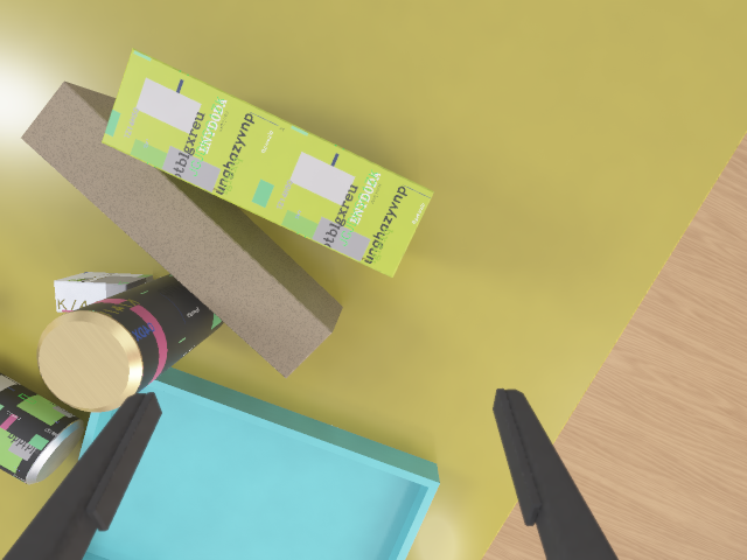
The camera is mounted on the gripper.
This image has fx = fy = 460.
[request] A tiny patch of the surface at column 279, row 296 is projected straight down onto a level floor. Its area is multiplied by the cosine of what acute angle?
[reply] roughly 0°
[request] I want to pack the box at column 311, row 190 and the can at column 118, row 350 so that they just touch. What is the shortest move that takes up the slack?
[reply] roughly 7.3cm
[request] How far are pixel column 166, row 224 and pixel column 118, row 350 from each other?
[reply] roughly 8.8cm
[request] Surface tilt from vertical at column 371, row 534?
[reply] roughly 90°
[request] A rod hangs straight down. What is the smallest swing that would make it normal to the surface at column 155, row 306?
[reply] roughly 90°
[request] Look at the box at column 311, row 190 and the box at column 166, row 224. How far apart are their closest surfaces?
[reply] roughly 0.5cm
